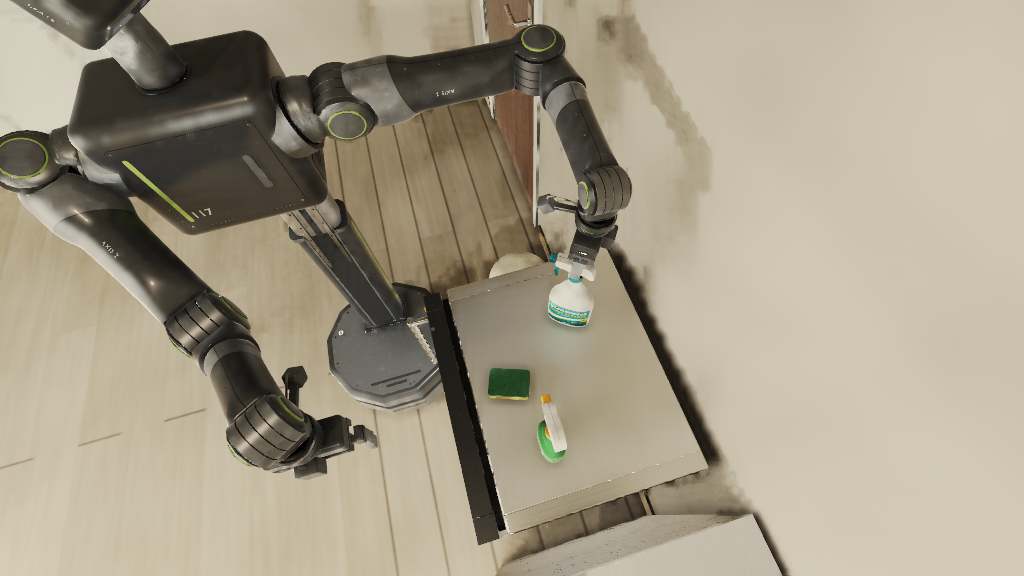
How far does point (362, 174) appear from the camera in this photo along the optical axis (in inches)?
100.09

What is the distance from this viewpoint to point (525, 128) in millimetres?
1985

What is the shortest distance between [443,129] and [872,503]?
2.601 metres

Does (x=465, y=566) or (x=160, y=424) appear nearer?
(x=465, y=566)

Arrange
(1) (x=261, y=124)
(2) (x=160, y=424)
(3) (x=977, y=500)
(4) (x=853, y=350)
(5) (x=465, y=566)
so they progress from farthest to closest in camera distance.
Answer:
(2) (x=160, y=424), (5) (x=465, y=566), (1) (x=261, y=124), (4) (x=853, y=350), (3) (x=977, y=500)

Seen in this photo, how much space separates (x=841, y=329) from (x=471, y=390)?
0.742 metres

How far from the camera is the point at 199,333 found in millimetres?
671

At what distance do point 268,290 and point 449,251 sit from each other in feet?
3.032

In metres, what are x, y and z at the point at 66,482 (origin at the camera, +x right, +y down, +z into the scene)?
(-1.849, 0.807, 1.830)

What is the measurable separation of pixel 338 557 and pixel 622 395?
1353mm

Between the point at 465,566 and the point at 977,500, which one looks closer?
the point at 977,500

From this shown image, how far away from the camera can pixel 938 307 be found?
1.421ft

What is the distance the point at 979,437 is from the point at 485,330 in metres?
0.868

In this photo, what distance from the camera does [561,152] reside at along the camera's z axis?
1.535m

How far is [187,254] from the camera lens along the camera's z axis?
233.4 centimetres

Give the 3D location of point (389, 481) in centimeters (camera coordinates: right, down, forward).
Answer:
(-49.5, 78.2, 178.3)

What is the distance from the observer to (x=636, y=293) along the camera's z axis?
1.207 m

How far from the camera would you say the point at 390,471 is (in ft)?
5.905

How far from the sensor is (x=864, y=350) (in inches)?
20.92

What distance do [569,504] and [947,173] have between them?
0.821 metres

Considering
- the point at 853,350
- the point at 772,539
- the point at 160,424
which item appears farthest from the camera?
the point at 160,424

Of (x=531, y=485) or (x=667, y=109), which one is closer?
(x=667, y=109)

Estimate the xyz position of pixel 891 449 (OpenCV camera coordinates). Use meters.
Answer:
(0.458, 0.195, 0.532)
